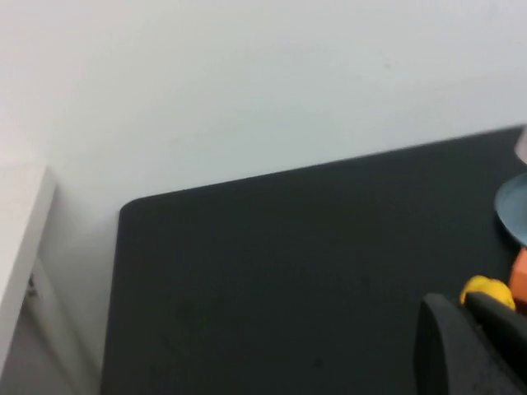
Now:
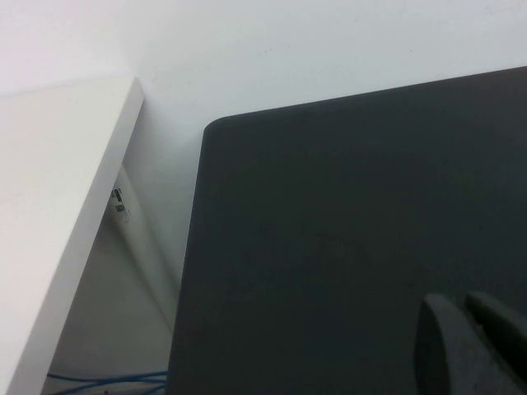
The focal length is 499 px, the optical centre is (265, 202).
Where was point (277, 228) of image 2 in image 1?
[195, 312]
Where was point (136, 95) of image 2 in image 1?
[48, 183]
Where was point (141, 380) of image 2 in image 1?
out of view
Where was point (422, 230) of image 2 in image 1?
[327, 306]
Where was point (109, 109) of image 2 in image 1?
[22, 201]
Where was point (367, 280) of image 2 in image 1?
[281, 360]
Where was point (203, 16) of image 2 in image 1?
[116, 109]
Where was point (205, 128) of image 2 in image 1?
[120, 210]
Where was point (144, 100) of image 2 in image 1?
[56, 186]
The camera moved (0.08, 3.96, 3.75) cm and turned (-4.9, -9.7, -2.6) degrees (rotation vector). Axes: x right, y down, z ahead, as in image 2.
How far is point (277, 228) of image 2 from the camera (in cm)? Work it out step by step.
Match in image 1: (195, 312)
Lens distortion: small
Without the rotation = (195, 312) rotated by (4.9, 9.7, 2.6) degrees = (277, 266)
Shift in y = 266 - 228 = 38 px
Pixels from centre = 266 - 202 = 64 px
Depth = (focal length * move down - pixels from centre * move ahead) / shift = (499 * 3.96 - 64 * 3.75) / 38 = (1976.04 - 240) / 38 = 1736.04 / 38 = 45.7 cm
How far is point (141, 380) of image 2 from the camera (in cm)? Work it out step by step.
Match in image 1: out of view, so can't triangulate
Depth ≈ 89.7 cm
